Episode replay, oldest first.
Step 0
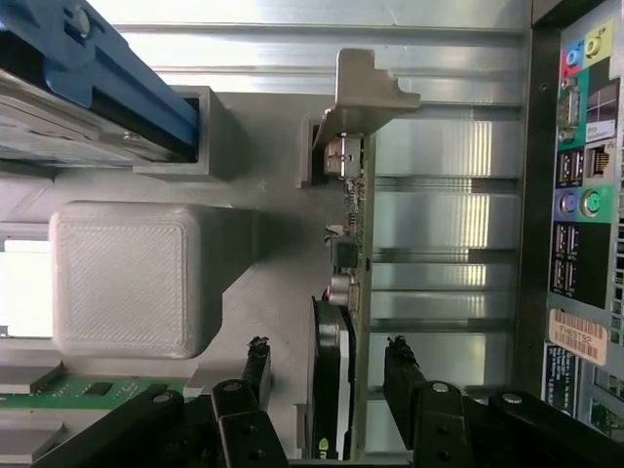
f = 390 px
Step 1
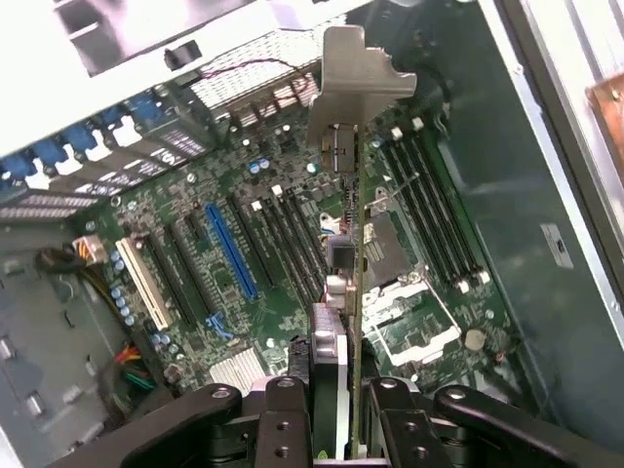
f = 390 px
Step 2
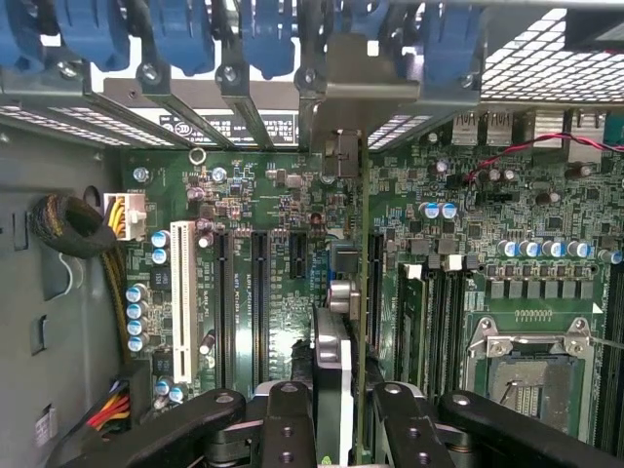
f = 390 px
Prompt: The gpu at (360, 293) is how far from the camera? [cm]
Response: Depth: 13.1cm.

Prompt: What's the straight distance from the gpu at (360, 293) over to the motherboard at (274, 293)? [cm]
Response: 9.0cm or so.

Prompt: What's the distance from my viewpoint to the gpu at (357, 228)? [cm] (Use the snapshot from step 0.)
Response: The camera is 13.5cm from the gpu at (357, 228).

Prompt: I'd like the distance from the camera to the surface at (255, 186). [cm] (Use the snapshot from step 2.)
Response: Somewhere near 20.7cm.

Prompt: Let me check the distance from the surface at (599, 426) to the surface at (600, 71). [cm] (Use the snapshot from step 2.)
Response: I get 20.8cm.

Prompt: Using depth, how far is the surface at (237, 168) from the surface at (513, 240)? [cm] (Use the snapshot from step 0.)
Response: About 15.5cm.

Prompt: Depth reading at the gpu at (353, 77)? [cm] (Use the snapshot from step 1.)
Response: Approximately 10.3cm.

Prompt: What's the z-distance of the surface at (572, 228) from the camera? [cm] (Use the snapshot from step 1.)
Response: The surface at (572, 228) sits about 20.7cm away.

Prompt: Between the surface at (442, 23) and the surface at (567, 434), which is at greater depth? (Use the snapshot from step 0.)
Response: Looks like the surface at (442, 23).

